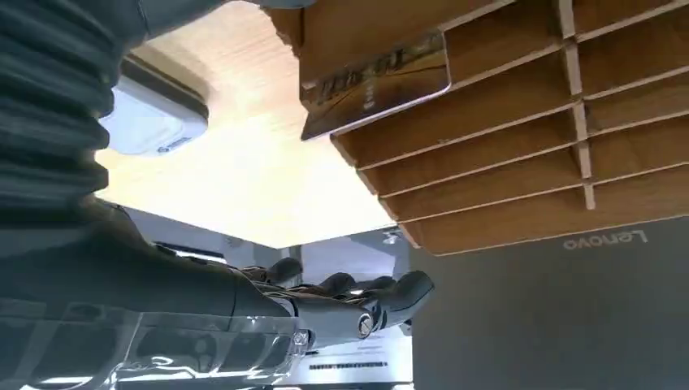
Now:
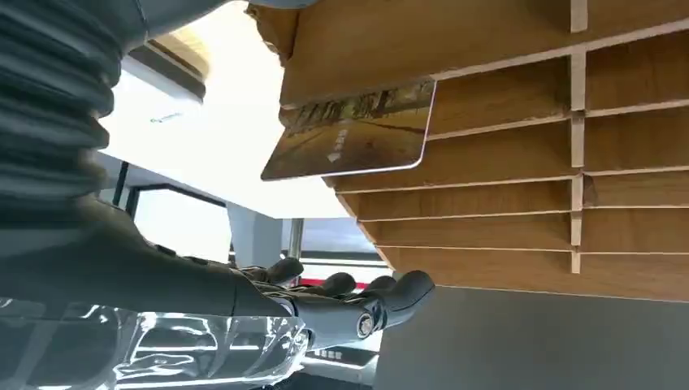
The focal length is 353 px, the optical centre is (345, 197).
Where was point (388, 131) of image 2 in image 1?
[413, 75]
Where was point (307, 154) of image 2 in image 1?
[341, 111]
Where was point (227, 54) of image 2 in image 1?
[226, 71]
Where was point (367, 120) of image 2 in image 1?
[390, 74]
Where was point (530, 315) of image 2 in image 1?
[550, 278]
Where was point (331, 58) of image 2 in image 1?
[341, 35]
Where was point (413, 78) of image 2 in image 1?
[423, 32]
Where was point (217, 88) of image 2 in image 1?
[220, 112]
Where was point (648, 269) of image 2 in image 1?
[654, 190]
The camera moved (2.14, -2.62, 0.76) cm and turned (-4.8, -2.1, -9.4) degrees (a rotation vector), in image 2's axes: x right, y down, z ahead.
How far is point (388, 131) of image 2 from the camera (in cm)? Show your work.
Same point in image 1: (413, 75)
Lens distortion: small
Corrected for the turn = (413, 75) rotated by (4.8, 2.1, 9.4) degrees = (451, 54)
Parallax in y = 54 − 131 = -77 px
Pixels from centre = 54 − 197 = -143 px
Depth = (focal length × move down − pixels from centre × move ahead) / parallax = (353 × (-2.62) − (-143) × 0.76) / (-77) = (-924.86 − (-108.68)) / (-77) = -816.18 / (-77) = 10.6 cm
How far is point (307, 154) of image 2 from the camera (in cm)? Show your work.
Same point in image 1: (341, 111)
Lens distortion: small
Corrected for the turn = (341, 111) rotated by (4.8, 2.1, 9.4) degrees = (371, 81)
Parallax in y = 81 − 154 = -73 px
Pixels from centre = 81 − 197 = -116 px
Depth = (focal length × move down − pixels from centre × move ahead) / parallax = (353 × (-2.62) − (-116) × 0.76) / (-73) = (-924.86 − (-88.16)) / (-73) = -836.7 / (-73) = 11.5 cm
